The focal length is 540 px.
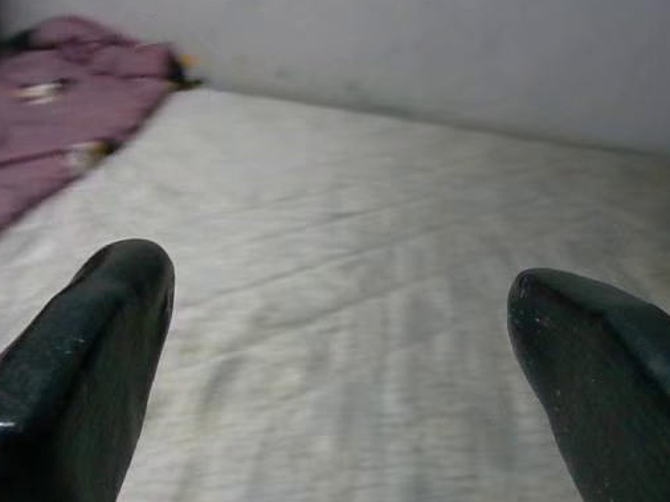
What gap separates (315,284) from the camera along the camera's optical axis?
75.0 cm

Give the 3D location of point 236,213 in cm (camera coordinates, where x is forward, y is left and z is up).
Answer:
(88.0, 16.4, 6.1)

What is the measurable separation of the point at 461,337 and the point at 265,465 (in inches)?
12.30

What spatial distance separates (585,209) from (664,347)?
1.094m

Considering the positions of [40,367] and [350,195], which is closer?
[40,367]

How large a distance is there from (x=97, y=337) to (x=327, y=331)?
61.3 centimetres

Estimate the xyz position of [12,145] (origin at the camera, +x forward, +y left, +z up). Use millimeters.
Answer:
(930, 579, 190)

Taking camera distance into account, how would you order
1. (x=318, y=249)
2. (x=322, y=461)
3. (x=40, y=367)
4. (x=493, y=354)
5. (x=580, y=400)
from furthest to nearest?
1. (x=318, y=249)
2. (x=493, y=354)
3. (x=322, y=461)
4. (x=580, y=400)
5. (x=40, y=367)

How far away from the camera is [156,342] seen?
0.312 feet

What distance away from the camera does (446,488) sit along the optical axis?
0.512m

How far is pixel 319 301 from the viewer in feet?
2.362

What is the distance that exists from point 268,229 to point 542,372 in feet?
2.541

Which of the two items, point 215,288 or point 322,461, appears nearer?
point 322,461

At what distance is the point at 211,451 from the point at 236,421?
0.134ft

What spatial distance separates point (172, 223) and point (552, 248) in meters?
0.630

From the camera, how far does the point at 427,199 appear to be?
3.323ft

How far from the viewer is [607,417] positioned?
2.95 inches

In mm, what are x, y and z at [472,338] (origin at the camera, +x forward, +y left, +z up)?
(698, -175, -112)

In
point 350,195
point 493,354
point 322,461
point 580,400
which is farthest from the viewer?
point 350,195

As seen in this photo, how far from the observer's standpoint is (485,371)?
65.3 cm

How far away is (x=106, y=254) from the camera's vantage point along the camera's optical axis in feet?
0.291

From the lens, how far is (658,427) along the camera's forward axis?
0.066m

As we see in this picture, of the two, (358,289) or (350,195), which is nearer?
(358,289)
